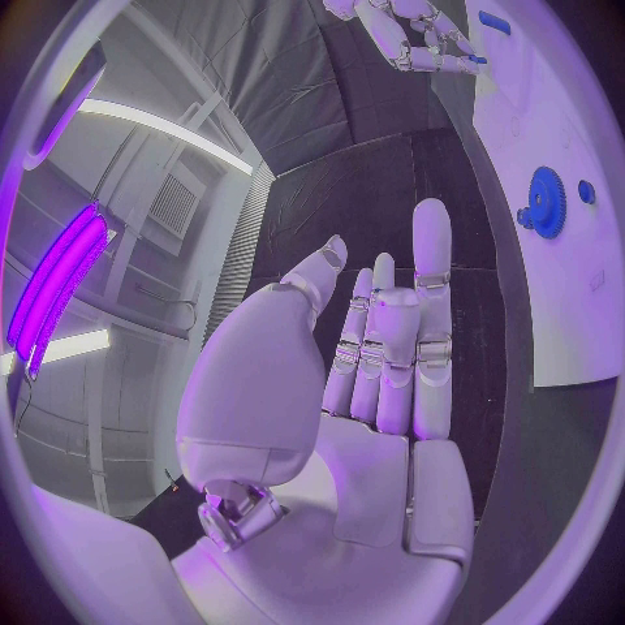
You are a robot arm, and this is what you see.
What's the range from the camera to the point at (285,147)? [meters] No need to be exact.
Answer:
About 1.07 meters.
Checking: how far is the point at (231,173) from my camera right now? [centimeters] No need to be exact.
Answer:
About 180 centimeters.
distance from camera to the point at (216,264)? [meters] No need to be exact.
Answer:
About 1.43 meters.
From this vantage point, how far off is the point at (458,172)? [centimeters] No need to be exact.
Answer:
About 64 centimeters.
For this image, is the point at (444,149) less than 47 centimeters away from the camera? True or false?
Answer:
False.
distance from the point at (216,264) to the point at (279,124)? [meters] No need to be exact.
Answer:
About 1.06 meters.
